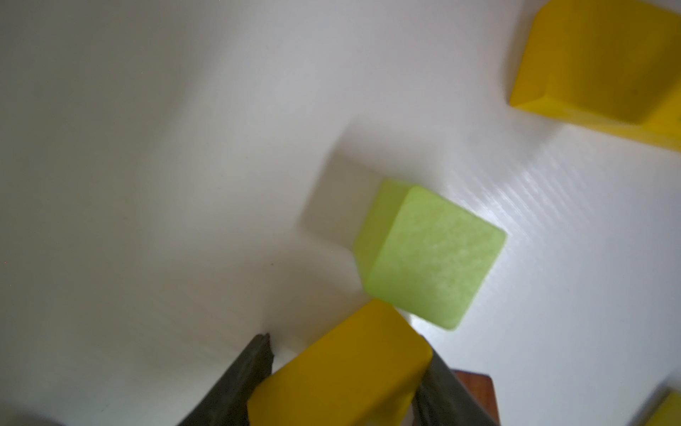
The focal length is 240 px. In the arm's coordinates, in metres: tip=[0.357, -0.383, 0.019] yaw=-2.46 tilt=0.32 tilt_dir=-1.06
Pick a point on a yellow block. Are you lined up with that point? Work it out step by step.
Yellow block: pixel (599, 73)
Going straight down, the gripper lands at: (339, 343)
Error right in the picture ≈ 0.069 m
Error up in the picture ≈ 0.090 m
Picture right, in the arm's axes = (cos(yaw), sin(yaw)) = (cos(-2.46), sin(-2.46)) = (-0.777, -0.630)
Picture up, in the arm's axes = (-sin(yaw), cos(yaw)) = (0.630, -0.777)
Move = error right · picture right + error up · picture up = 0.069 · (-0.777, -0.630) + 0.090 · (0.630, -0.777) = (0.003, -0.113) m
Target = tip + move = (0.357, -0.383) + (0.003, -0.113) = (0.360, -0.496) m
Length of the move = √(0.003² + (-0.113)²) = 0.113 m
Lined up (within 0.02 m)? 0.113 ≥ 0.02, so no
